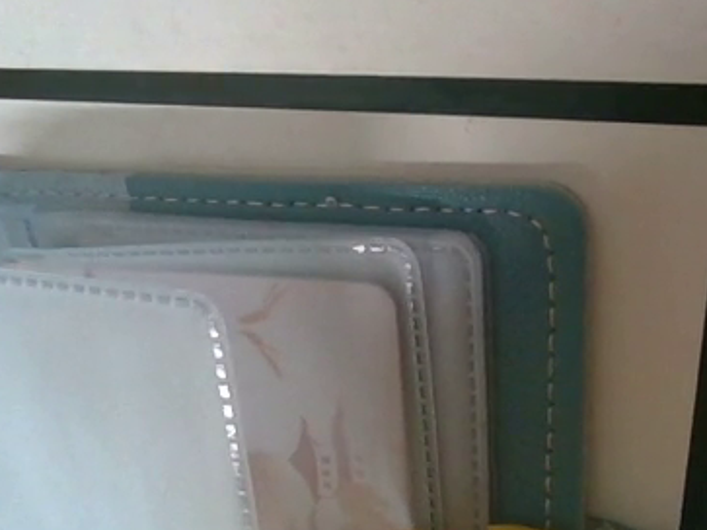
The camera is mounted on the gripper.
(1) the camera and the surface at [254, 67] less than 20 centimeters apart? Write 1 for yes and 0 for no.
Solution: 1
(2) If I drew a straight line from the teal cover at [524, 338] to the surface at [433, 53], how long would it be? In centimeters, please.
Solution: 3.2 centimeters
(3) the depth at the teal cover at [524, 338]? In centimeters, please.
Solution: 8.1 centimeters
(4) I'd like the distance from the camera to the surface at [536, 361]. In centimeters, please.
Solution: 8.2 centimeters
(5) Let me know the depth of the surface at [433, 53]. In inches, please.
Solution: 3.2 inches
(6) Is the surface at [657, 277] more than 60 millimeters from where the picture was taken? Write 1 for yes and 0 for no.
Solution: 1
